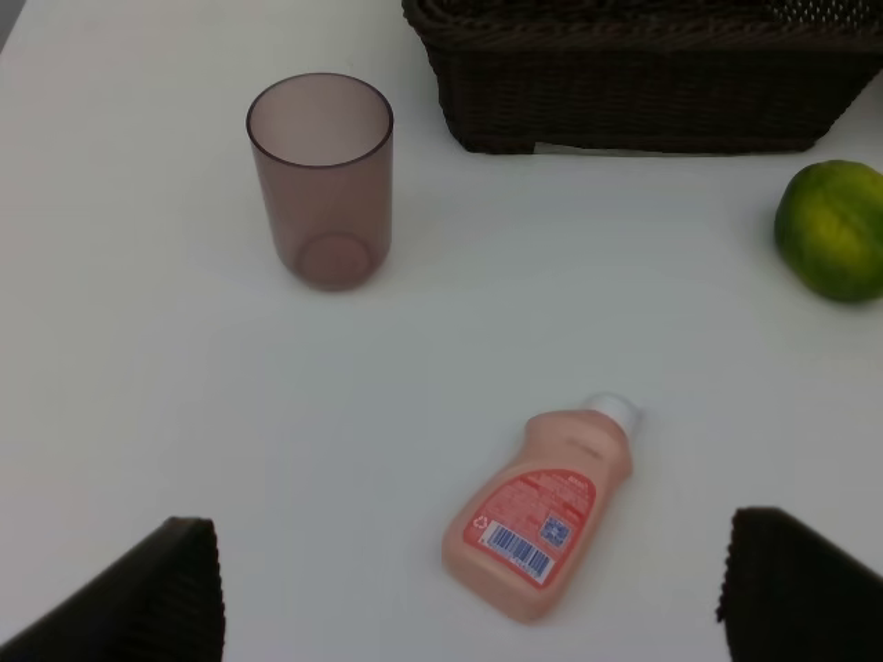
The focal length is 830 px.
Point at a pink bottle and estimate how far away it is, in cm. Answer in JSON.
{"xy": [516, 545], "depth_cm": 35.3}
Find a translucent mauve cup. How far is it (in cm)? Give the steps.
Location: (320, 127)
Endpoints: (320, 73), (320, 287)
Apparent size = 287 − 73 = 214 px
Physical size ≈ 11.1 cm
Depth = focal length × physical size / apparent size = 830 × 11.1 / 214 = 43.1 cm
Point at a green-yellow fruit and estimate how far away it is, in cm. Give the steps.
Location: (829, 217)
Endpoints: (829, 162), (829, 297)
Apparent size = 297 − 162 = 135 px
Physical size ≈ 7.5 cm
Depth = focal length × physical size / apparent size = 830 × 7.5 / 135 = 46.1 cm
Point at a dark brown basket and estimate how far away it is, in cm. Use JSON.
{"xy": [694, 76], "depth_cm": 47.2}
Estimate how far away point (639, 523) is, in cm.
39.5
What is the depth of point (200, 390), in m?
0.424
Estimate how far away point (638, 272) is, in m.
0.483
